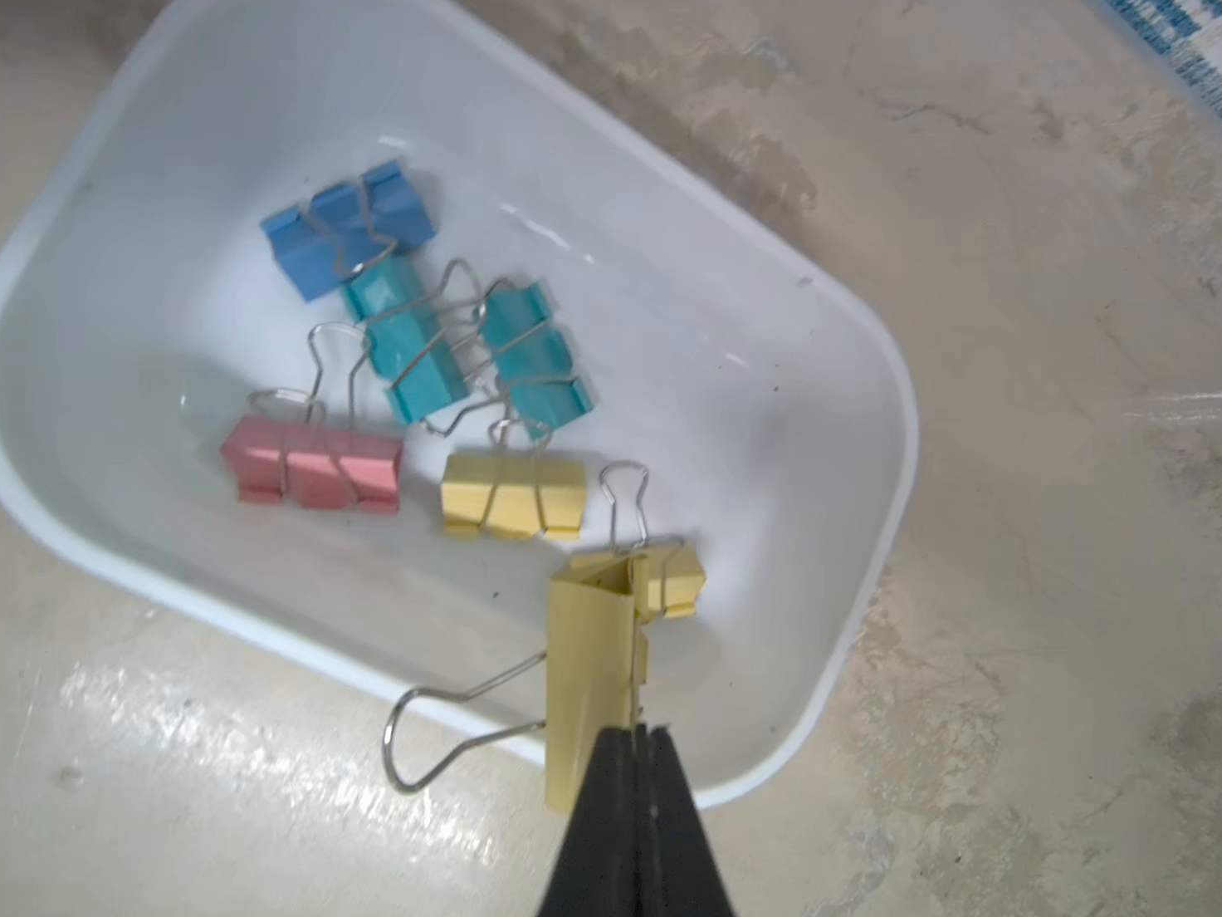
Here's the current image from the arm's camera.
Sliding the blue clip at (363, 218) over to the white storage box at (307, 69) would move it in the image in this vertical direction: up.
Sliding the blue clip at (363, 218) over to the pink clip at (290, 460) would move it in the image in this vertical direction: down.
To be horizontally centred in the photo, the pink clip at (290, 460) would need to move right.
